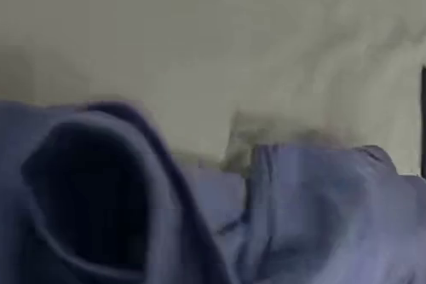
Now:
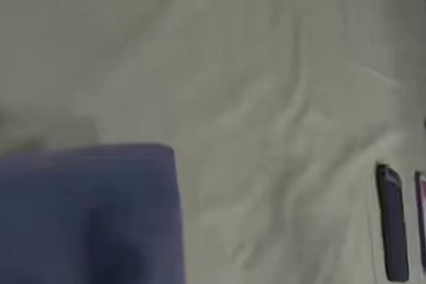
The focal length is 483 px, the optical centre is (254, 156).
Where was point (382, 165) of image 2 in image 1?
out of view
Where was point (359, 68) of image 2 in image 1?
out of view
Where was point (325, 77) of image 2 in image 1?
out of view
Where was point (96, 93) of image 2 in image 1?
out of view
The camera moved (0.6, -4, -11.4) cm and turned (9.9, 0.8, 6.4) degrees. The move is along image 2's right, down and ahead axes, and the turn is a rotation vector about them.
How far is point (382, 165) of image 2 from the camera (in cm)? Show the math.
Match in image 1: out of view, so can't triangulate
Estimated depth ≈ 61.2 cm
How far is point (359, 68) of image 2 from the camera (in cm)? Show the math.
Match in image 1: out of view, so can't triangulate
Estimated depth ≈ 61.5 cm
